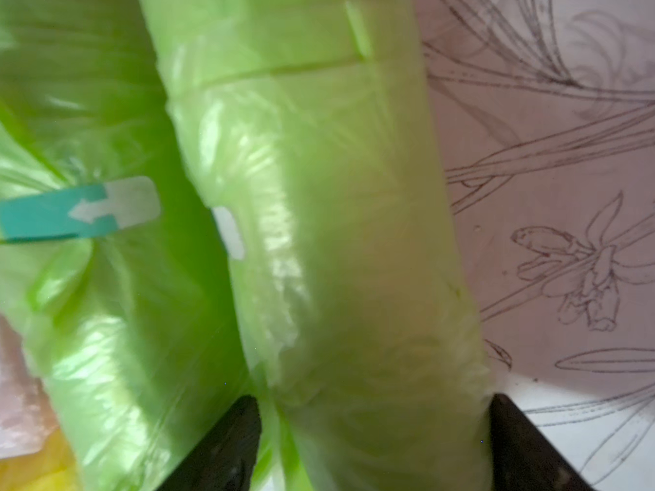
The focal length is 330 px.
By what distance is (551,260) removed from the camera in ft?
0.298

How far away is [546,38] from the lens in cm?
7.6

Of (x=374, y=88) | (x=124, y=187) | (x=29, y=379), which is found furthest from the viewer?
(x=29, y=379)

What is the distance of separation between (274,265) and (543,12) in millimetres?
88

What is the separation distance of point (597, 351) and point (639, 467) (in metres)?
0.044

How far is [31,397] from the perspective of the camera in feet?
0.402

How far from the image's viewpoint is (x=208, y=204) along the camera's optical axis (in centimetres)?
7.4

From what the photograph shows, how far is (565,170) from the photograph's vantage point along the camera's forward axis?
0.083 metres

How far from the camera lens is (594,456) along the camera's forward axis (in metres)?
0.104

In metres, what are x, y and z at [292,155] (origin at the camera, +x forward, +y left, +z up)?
(0.062, 0.006, 0.016)

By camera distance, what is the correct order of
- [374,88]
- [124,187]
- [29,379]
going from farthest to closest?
[29,379] → [124,187] → [374,88]

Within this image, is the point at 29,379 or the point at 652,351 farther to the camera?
the point at 29,379

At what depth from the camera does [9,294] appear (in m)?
0.083

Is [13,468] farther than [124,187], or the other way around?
[13,468]

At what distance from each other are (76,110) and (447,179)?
3.57 inches

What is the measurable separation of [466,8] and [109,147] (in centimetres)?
9.2

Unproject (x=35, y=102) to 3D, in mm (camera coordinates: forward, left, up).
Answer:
(74, 59, 27)

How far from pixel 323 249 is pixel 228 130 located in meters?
0.028

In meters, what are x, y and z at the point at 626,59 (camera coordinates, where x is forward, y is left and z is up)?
(0.072, -0.076, 0.044)

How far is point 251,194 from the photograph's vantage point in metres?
0.066

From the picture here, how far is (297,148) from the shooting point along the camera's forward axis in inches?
2.41

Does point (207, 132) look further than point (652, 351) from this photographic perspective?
No

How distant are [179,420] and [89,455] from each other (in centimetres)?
2.4
